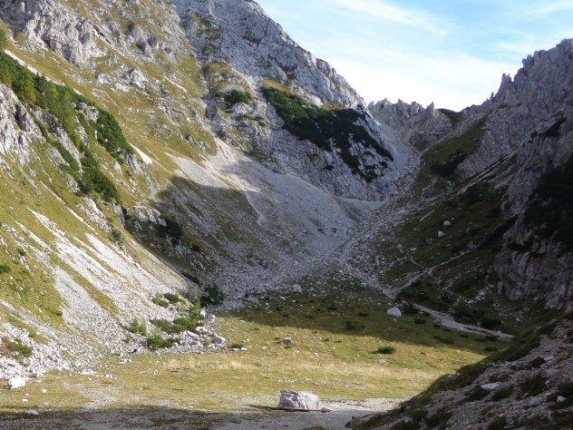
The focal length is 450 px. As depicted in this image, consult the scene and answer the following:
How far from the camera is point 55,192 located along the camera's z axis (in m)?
63.2

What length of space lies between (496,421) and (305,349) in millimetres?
43043

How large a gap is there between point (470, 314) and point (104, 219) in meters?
61.4

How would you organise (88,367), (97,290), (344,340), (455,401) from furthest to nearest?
(344,340) → (97,290) → (88,367) → (455,401)

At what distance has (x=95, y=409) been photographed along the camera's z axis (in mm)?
27201

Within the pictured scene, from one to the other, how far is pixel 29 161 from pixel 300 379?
1909 inches

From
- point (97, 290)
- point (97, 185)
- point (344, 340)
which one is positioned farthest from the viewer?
point (97, 185)

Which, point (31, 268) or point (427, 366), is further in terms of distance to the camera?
point (427, 366)

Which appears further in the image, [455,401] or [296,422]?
[296,422]

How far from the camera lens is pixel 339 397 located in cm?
3822

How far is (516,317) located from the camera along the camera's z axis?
77.0 metres

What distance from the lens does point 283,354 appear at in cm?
5357

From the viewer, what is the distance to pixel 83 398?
95.4ft

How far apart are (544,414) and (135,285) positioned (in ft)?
169

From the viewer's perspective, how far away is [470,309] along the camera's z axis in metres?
80.7

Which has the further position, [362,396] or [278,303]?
[278,303]

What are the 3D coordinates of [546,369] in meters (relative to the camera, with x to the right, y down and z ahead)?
(8.94, 5.39, 16.58)

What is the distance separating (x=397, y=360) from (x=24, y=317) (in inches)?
1609

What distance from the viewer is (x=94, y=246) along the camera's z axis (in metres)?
58.1

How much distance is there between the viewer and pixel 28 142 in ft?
210

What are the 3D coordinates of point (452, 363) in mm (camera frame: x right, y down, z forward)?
(19432, 17590, 55437)

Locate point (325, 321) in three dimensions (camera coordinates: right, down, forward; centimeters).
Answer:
(568, 1608, 6879)

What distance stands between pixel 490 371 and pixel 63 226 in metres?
52.0
